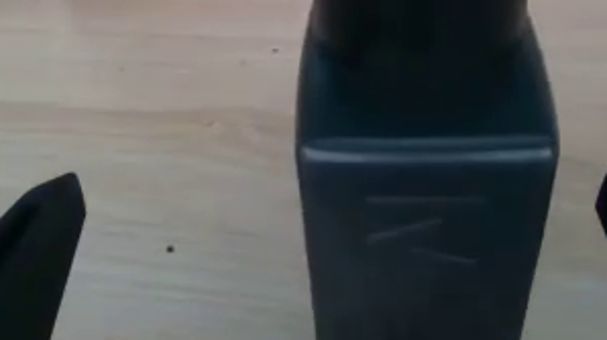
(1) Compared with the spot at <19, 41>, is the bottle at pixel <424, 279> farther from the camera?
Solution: No
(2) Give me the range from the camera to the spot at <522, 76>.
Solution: Approximately 8.4 cm
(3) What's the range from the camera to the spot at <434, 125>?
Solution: Approximately 8.0 cm
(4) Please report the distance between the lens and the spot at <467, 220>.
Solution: Approximately 8.4 cm
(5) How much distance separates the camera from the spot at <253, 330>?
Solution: Approximately 18.5 cm
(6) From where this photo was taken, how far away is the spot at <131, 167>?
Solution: Approximately 24.7 cm
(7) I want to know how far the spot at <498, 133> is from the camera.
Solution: Approximately 7.8 cm
